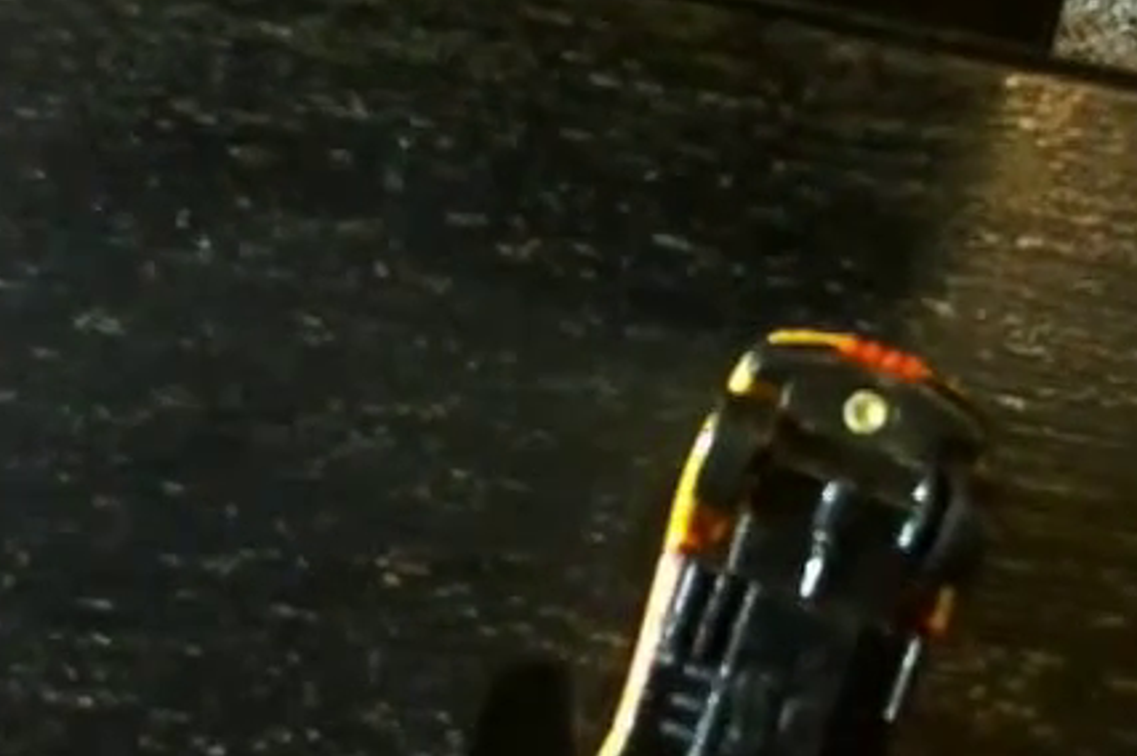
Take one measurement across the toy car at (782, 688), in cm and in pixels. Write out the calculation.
Real size ≈ 2.8 cm
Endpoints: (639, 633), (890, 730)
Size in the image = √((890 - 639)² + (730 - 633)²) = 269 px
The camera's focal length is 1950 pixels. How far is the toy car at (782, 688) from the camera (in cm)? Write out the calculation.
Distance from the camera = focal length · real size / size in the image = 1950 · 2.8 / 269 = 20.3 cm
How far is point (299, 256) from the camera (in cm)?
21.4
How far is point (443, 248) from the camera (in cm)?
21.6
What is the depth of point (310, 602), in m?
0.21
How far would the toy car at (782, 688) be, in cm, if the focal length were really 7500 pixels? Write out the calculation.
Distance from the camera = focal length · real size / size in the image = 7500 · 2.8 / 269 = 78.1 cm
